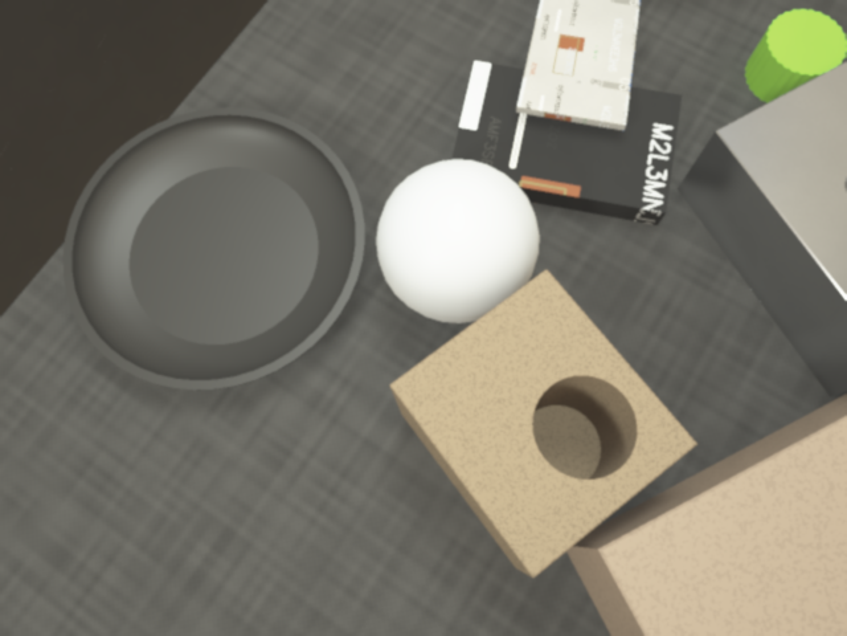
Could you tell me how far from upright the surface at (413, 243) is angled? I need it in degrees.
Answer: 53 deg.
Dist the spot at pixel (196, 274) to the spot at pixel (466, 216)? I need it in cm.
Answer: 13.8 cm.
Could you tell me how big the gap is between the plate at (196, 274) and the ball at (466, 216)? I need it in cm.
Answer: 1.1 cm.
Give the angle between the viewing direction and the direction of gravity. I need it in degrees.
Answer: 17 deg.
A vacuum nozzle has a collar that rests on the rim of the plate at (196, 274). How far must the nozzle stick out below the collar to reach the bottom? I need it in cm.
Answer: 1.4 cm.
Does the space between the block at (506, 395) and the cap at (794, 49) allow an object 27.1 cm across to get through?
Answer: No.
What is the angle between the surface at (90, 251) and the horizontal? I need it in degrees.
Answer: 39 deg.
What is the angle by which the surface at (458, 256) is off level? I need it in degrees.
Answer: 34 deg.
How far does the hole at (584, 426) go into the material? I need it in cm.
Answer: 6.1 cm.
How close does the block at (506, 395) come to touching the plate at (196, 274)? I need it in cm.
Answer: 4.5 cm.
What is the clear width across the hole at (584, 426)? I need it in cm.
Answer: 3.5 cm.
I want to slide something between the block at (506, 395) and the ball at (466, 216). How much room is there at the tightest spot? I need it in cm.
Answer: 0.5 cm.
